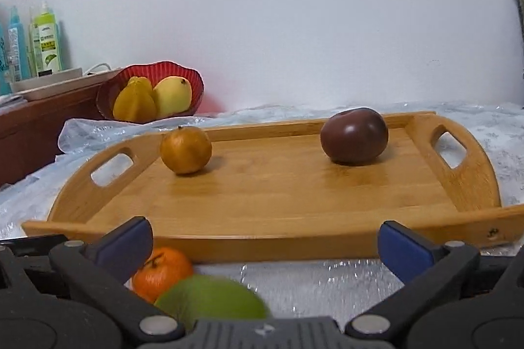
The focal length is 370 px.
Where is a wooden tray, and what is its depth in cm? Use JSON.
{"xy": [271, 203], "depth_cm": 29.0}
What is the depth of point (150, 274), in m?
0.193
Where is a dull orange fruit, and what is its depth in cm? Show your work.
Pixel: (185, 149)
Opposite edges: (162, 161), (210, 140)
Size in pixels = √((210 − 162)² + (161 − 140)²) = 52 px
Actual size ≈ 5.3 cm
Depth = focal length × actual size ÷ size in pixels = 370 × 5.3 ÷ 52 = 37.7 cm
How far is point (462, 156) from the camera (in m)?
0.321
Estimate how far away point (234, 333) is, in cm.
5.5
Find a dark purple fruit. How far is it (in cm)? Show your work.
Pixel: (354, 135)
Opposite edges: (321, 143), (388, 132)
Size in pixels = √((388 − 321)² + (143 − 132)²) = 68 px
Actual size ≈ 6.5 cm
Depth = focal length × actual size ÷ size in pixels = 370 × 6.5 ÷ 68 = 35.4 cm
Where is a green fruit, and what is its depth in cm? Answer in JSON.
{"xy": [212, 298], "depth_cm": 14.4}
